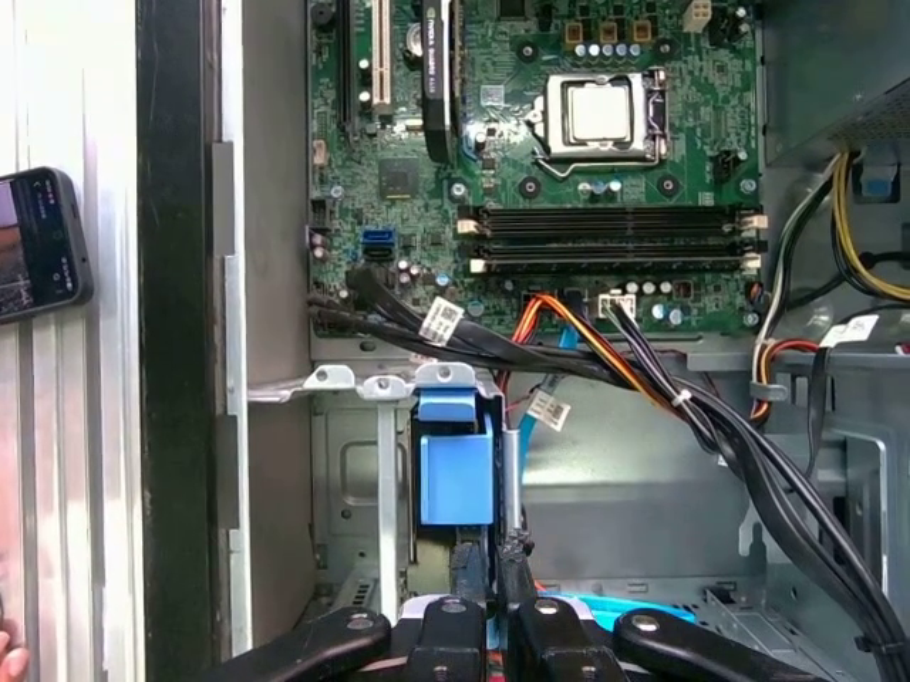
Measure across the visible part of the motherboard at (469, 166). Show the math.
Actual size ~ 24.3 cm
Edge pixels: (312, 166), (758, 166)
Size in pixels = 758 - 312 = 446 px
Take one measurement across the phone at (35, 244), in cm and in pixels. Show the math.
Actual size ~ 7.9 cm
Edge pixels: (21, 172), (48, 311)
Size in pixels = sqrt((48 - 21)**2 + (311 - 172)**2) = 142 px
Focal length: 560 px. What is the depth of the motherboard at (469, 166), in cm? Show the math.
Depth = focal length * actual size / size in pixels = 560 * 24.3 / 446 = 30.5 cm
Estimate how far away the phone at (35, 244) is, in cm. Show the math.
Depth = focal length * actual size / size in pixels = 560 * 7.9 / 142 = 31.2 cm
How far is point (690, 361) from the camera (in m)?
0.311
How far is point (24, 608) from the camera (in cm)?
32.6
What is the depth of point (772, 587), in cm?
30.1
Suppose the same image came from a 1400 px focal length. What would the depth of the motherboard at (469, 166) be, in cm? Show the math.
Depth = focal length * actual size / size in pixels = 1400 * 24.3 / 446 = 76.3 cm
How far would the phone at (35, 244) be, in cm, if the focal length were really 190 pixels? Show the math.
Depth = focal length * actual size / size in pixels = 190 * 7.9 / 142 = 10.6 cm
